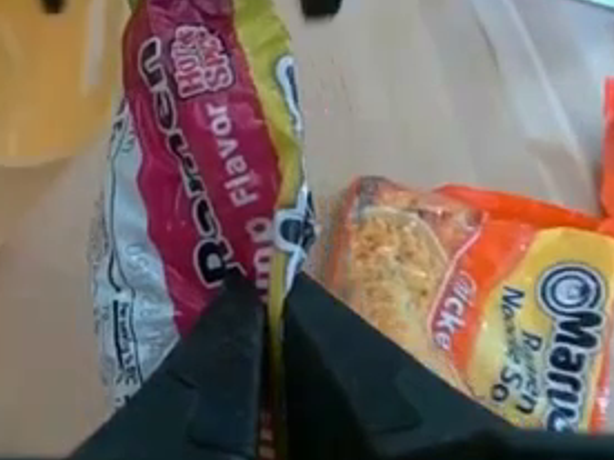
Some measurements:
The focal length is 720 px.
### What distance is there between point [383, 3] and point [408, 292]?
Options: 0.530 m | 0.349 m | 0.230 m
0.230 m

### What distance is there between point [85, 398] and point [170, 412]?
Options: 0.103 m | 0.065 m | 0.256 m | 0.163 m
0.163 m

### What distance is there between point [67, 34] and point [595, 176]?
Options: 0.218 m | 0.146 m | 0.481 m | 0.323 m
0.323 m

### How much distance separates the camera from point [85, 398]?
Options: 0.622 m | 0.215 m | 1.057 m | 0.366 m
0.215 m

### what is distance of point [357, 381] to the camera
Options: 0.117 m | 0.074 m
0.074 m

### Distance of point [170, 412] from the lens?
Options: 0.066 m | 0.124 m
0.066 m

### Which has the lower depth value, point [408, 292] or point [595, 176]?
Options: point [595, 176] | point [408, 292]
point [408, 292]

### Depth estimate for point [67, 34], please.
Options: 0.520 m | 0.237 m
0.237 m

